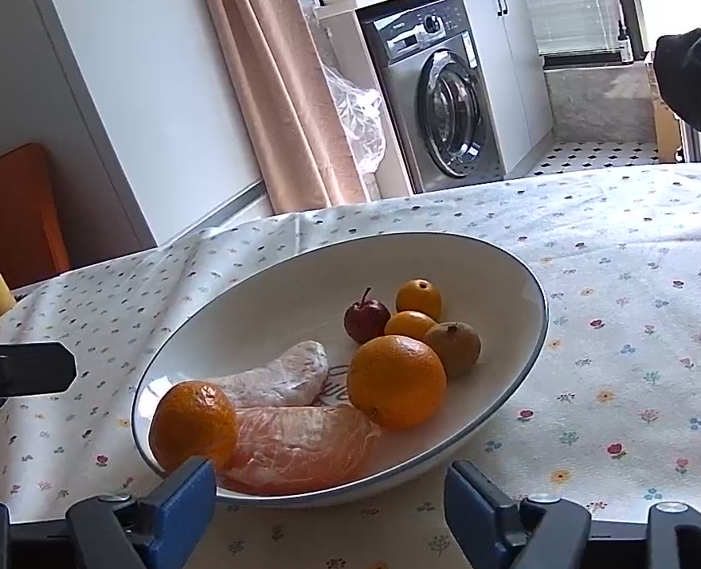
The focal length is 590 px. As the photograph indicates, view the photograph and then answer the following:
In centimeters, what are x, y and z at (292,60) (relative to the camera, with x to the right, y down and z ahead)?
(-12.7, -50.9, 127.9)

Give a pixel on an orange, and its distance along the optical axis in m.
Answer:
[396,381], 0.243 m

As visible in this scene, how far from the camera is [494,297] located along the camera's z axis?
292 mm

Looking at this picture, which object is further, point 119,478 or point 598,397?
point 119,478

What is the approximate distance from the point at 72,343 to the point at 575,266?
0.40 m

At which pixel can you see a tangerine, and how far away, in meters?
[193,425], 0.214 meters

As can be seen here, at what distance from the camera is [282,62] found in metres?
1.26

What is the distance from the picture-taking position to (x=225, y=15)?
1163 millimetres

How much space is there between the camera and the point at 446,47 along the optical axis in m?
1.86

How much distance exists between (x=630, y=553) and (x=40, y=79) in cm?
123.3

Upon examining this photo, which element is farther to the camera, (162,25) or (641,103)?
(641,103)

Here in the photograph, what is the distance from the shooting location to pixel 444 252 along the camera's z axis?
1.089 feet

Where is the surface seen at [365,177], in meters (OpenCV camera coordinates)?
(0.040, -0.283, 1.551)

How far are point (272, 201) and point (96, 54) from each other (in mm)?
521

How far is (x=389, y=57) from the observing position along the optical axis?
163.5cm

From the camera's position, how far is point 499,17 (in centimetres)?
218.6

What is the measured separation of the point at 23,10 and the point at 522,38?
2071mm

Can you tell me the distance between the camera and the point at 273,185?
1312 mm

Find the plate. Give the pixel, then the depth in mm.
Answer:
(510, 272), 290 mm

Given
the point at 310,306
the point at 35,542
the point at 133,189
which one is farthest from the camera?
the point at 133,189
